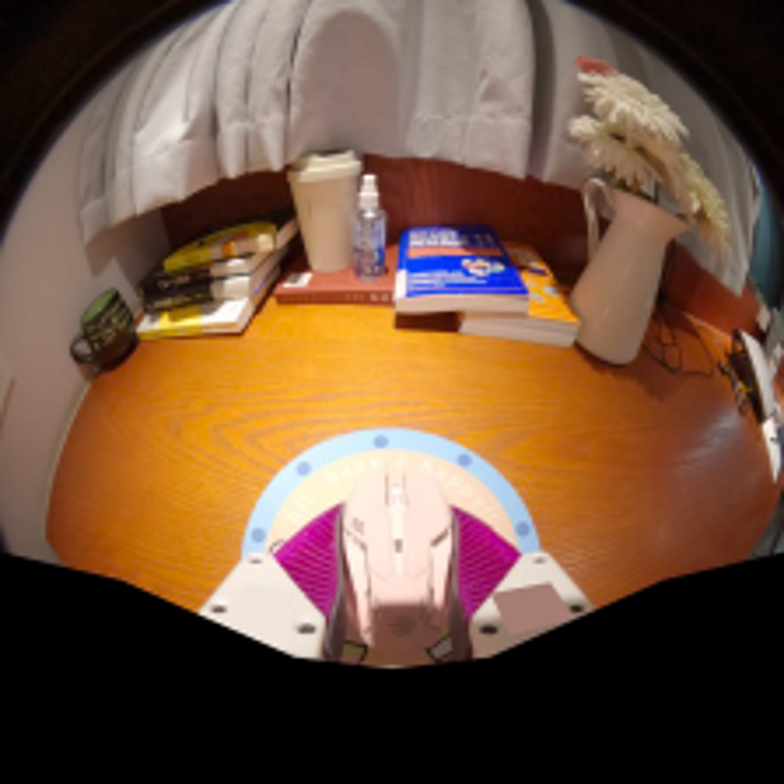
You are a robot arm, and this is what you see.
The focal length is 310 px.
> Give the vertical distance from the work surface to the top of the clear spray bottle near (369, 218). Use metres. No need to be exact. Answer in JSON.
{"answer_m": 0.15}
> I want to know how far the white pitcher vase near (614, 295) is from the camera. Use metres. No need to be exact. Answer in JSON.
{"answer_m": 0.27}
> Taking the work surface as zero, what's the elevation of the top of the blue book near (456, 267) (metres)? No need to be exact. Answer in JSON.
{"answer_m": 0.06}
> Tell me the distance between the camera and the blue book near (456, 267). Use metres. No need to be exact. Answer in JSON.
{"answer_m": 0.34}
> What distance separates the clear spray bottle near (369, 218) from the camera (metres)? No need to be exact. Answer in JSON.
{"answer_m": 0.31}
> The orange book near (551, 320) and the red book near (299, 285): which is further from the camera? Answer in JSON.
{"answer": "red book"}
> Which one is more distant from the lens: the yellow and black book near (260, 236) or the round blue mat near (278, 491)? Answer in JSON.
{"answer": "yellow and black book"}
